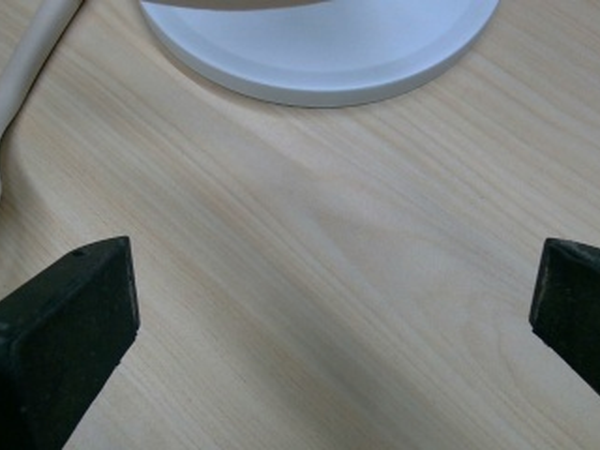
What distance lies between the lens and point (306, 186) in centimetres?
18.8

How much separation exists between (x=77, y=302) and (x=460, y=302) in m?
0.150

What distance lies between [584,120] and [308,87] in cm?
13.9

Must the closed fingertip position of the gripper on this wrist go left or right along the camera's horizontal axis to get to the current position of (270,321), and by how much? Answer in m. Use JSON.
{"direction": "left", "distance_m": 0.020}

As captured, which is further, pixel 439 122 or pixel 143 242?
pixel 439 122

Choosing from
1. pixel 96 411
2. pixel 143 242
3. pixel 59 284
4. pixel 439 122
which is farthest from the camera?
pixel 439 122

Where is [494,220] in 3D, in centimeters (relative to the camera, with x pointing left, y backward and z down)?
(-8.8, -18.5, -0.2)

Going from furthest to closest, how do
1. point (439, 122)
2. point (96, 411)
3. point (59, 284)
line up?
point (439, 122) > point (96, 411) > point (59, 284)

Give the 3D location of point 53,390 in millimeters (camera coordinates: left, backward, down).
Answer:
(38, -62, 26)

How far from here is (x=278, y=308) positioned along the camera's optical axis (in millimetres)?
170

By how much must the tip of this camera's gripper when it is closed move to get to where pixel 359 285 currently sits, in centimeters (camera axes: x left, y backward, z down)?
(-1.7, -6.2, 2.0)

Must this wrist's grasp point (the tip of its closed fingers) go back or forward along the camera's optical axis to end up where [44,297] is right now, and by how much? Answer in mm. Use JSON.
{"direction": "back", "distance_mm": 49}

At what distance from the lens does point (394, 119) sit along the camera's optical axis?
20.0 centimetres

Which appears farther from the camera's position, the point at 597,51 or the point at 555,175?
the point at 597,51

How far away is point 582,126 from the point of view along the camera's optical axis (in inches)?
7.92

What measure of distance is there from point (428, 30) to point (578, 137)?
91 mm

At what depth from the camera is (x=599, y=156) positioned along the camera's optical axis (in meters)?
0.196

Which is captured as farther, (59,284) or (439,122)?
(439,122)

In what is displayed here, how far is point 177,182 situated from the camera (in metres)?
0.187

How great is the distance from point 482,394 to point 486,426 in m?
0.012

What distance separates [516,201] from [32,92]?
24.1 cm

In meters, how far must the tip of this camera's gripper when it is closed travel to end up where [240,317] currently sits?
0.073

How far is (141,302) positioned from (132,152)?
0.071m

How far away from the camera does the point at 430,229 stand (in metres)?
0.183

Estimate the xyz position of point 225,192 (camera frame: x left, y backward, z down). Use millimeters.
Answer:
(34, -186, -15)

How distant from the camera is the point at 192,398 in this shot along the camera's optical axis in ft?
0.521

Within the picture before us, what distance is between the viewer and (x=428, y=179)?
0.624ft
